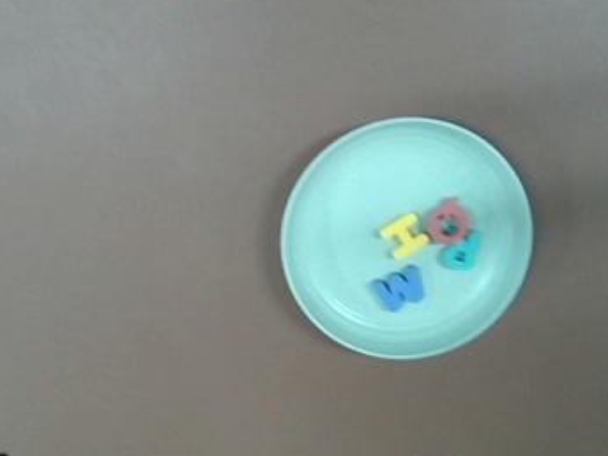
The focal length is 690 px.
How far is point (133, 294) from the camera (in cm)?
59.3
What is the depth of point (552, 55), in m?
0.536
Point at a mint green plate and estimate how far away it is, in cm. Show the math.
Position in the image: (391, 167)
Edges: (281, 238), (532, 238)
Apparent span = 532 - 281 = 251 px
Actual span ≈ 20.0 cm
Depth = focal length × actual span / apparent span = 690 × 20.0 / 251 = 55.0 cm
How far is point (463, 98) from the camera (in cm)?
54.6
